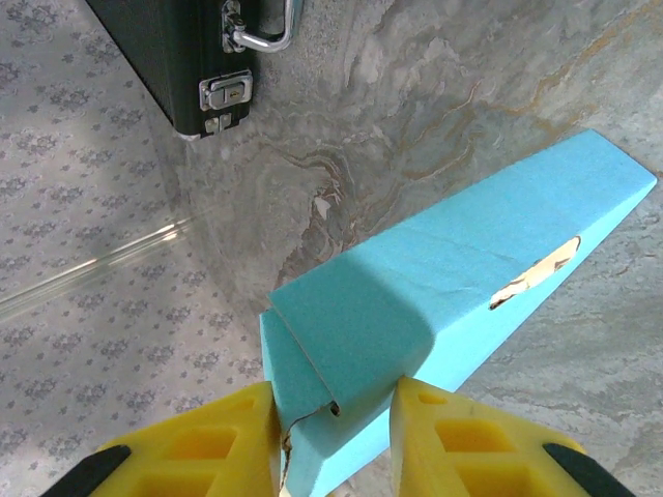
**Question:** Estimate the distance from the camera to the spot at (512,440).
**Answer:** ~6.4 centimeters

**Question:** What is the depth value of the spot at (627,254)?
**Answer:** ~14.9 centimeters

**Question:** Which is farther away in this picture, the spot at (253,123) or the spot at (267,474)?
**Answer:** the spot at (253,123)

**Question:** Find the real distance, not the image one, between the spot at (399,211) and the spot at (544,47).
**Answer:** ~12.2 centimeters

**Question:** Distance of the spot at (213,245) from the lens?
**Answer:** ~70.5 centimeters

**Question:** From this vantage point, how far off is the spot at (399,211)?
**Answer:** ~24.7 centimeters

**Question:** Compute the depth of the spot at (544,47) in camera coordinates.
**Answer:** ~14.0 centimeters

